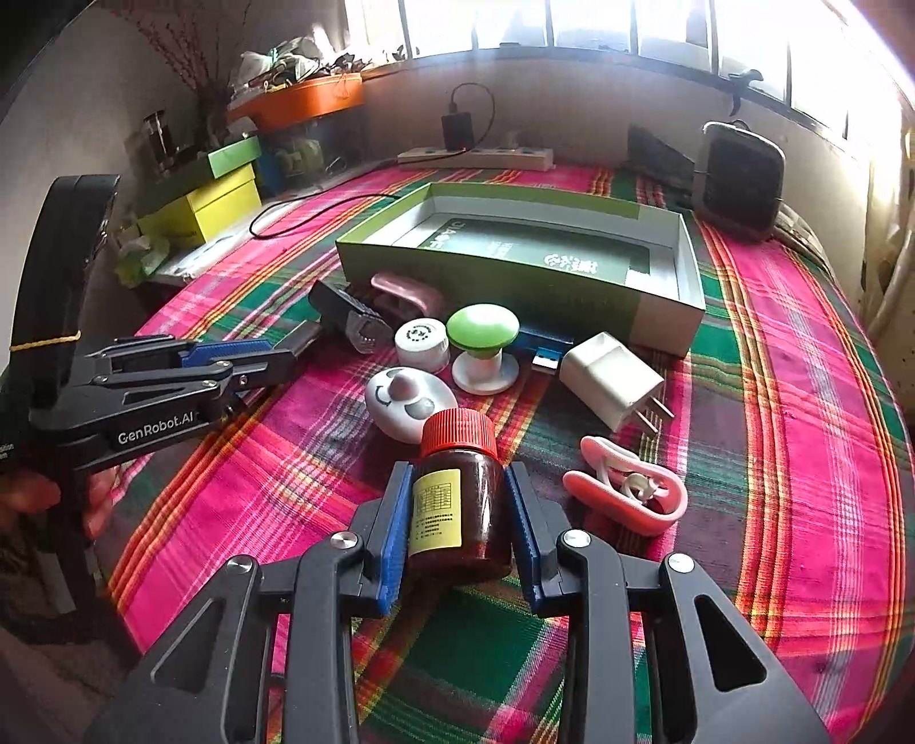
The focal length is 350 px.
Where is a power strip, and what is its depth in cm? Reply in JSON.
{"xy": [519, 158], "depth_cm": 44.2}
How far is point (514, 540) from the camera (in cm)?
9.0
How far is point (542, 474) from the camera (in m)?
0.14
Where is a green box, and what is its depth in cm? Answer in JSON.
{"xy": [567, 274], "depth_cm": 17.2}
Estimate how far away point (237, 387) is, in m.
0.14
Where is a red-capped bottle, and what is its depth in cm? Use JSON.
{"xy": [462, 520], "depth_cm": 8.9}
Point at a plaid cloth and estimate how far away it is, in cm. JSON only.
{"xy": [443, 670], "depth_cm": 8.9}
